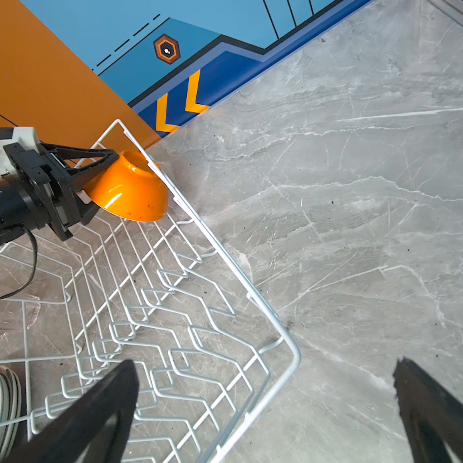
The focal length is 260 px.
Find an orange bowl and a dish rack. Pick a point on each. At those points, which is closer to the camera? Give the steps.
Orange bowl: at (129, 190), depth ≈ 35.0 cm
Dish rack: at (144, 293), depth ≈ 39.5 cm
Depths: 35.0 < 39.5
Answer: orange bowl
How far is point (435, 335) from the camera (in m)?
0.229
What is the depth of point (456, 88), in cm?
31.5
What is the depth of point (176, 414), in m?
0.304
